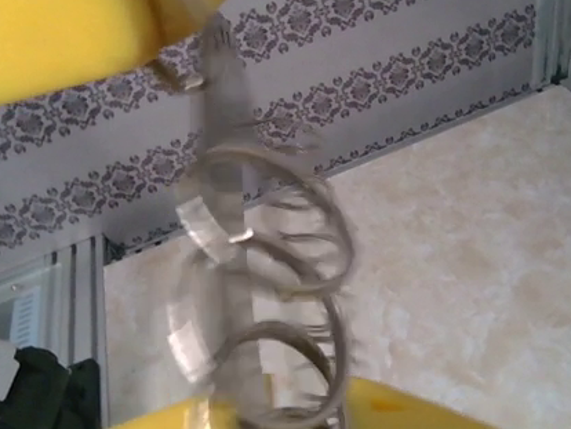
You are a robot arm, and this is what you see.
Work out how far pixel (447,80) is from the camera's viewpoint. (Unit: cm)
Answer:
About 80.1 centimeters from the camera.
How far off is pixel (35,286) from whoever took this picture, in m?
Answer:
The depth is 0.765 meters.
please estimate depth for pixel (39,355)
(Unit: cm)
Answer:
I'd say 50.5 centimeters.
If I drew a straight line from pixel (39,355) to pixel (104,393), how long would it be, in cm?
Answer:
The distance is about 13.2 centimeters.
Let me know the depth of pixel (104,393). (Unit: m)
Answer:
It's about 0.614 meters away.
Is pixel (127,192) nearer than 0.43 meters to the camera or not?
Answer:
no
